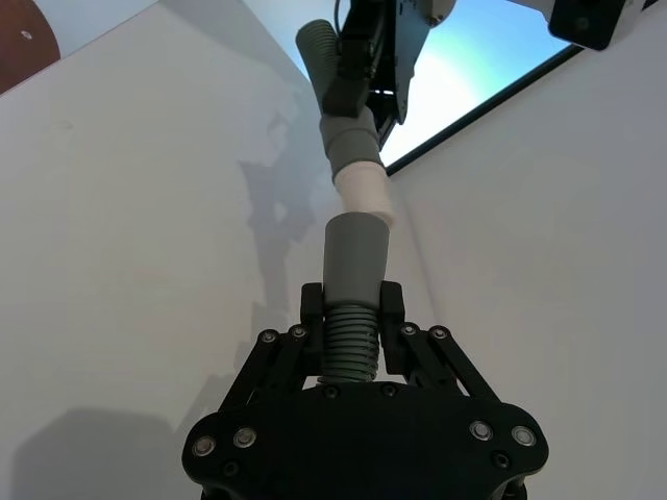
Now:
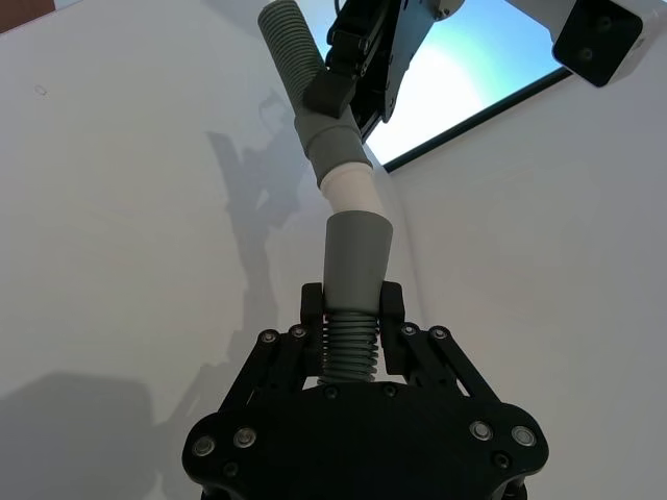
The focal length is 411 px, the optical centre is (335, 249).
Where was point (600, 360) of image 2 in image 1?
[608, 342]
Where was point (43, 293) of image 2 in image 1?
[76, 307]
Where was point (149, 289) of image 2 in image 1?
[169, 299]
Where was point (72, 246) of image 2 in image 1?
[97, 264]
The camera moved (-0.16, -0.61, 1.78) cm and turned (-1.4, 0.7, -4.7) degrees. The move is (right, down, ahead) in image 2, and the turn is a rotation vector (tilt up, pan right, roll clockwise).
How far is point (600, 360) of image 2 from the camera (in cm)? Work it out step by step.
In image 1: (608, 342)
Lens distortion: small
Without the rotation = (608, 342) rotated by (1.4, -0.7, 4.7) degrees = (591, 352)
Parallax in x = 591 - 600 = -9 px, too small to triangulate
Estimated depth ≈ 57.9 cm
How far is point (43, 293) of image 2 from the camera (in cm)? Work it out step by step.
In image 1: (76, 307)
Lens distortion: small
Without the rotation = (76, 307) rotated by (1.4, -0.7, 4.7) degrees = (66, 276)
Parallax in x = 66 - 43 = 23 px
Pixels from centre = 66 - 335 = -269 px
Depth = (focal length × move right - pixels from centre × move ahead) / parallax = (411 × (-0.16) - (-269) × 1.78) / 23 = (-65.76 - (-478.82)) / 23 = 413.06 / 23 = 18.0 cm
